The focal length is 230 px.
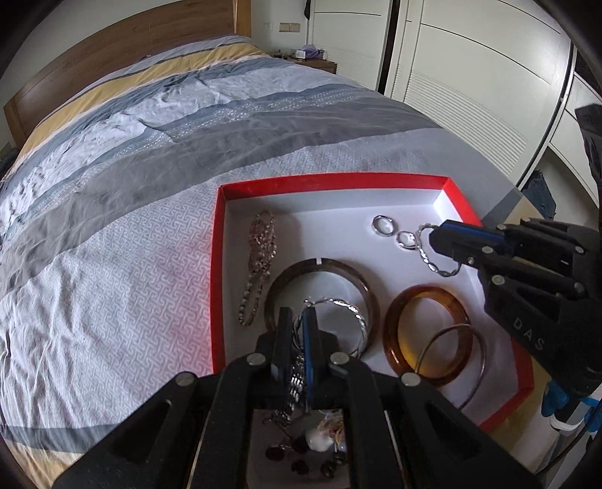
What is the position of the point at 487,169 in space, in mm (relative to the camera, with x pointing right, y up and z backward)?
(331, 146, -283)

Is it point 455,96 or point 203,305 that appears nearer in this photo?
point 203,305

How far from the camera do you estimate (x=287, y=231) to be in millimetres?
179

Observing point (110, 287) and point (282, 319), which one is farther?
point (110, 287)

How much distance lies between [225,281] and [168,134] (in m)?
0.308

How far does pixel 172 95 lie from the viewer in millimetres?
451

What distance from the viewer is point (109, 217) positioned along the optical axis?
18.7 centimetres

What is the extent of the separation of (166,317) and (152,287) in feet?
0.094

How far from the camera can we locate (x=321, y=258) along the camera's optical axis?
0.162 metres

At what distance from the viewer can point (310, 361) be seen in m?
0.081

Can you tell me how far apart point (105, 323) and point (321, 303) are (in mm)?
170

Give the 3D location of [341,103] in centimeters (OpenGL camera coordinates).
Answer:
(8.4, 28.6, -36.8)

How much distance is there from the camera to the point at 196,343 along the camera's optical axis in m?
0.131

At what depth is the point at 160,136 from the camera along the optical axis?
290mm

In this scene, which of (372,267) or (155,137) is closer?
(372,267)

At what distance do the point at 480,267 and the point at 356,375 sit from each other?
0.081 meters

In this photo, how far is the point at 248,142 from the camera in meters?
0.255

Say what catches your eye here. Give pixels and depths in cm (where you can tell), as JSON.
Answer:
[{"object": "red box", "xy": [216, 263], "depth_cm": 13.0}, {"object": "dark bangle", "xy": [322, 297]}, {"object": "amber bangle", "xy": [427, 335]}, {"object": "beaded chain", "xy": [260, 260]}, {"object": "bed", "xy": [151, 169], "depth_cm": 23.3}, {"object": "thin wire bangle", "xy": [465, 361]}]
